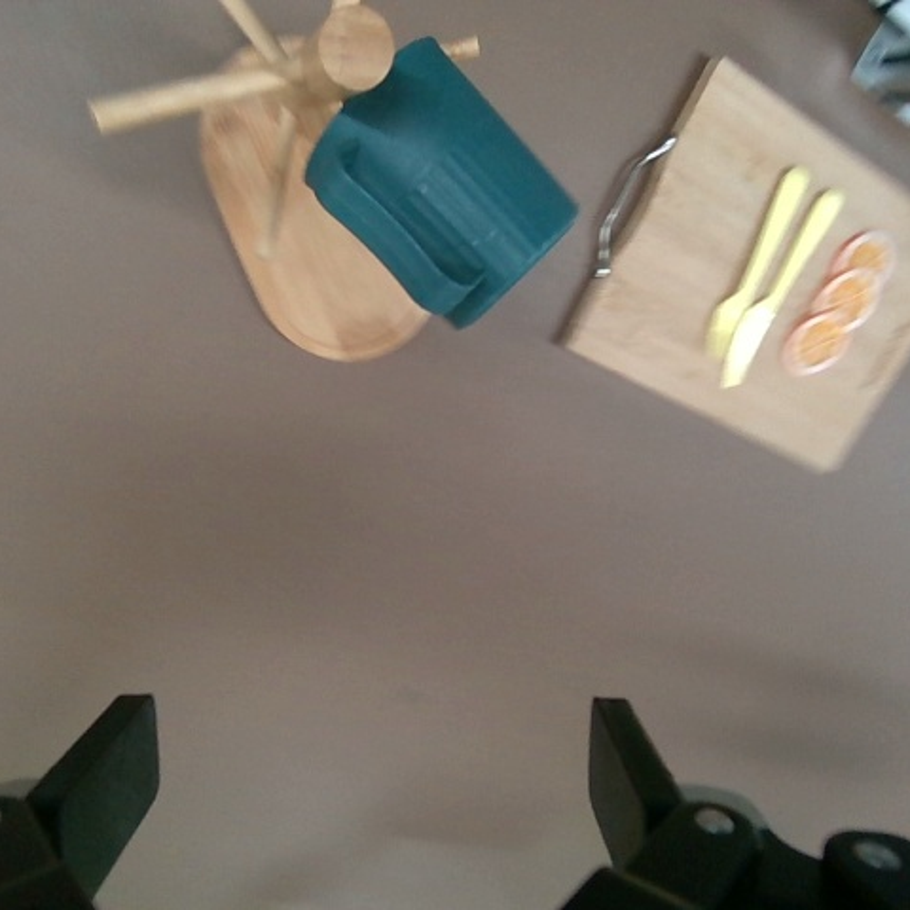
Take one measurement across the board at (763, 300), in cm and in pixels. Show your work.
Real size ≈ 24.2 cm
Endpoints: (700, 414), (847, 149)
Size in pixels = √((847 - 700)² + (414 - 149)²) = 303 px
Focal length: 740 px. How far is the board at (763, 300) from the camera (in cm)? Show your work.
Distance from the camera = focal length × real size / size in pixels = 740 × 24.2 / 303 = 59.1 cm
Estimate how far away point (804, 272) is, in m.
0.623
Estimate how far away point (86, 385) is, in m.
0.524
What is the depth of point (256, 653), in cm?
64.6
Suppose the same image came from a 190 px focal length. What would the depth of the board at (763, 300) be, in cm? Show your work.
Distance from the camera = focal length × real size / size in pixels = 190 × 24.2 / 303 = 15.2 cm
